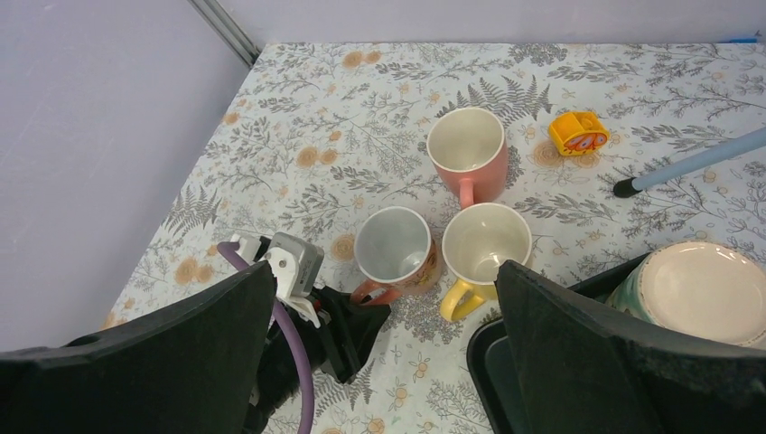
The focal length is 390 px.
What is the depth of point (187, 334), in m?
0.09
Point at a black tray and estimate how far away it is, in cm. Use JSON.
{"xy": [490, 357], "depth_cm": 40.8}
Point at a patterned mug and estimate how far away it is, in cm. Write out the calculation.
Location: (395, 244)
Endpoints: (355, 255), (438, 255)
Size in pixels = 438 - 355 = 83 px
True size ~ 8.4 cm
Depth = focal length * true size / size in pixels = 390 * 8.4 / 83 = 39.5 cm
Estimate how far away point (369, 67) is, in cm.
66.2
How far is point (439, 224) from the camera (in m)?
0.49
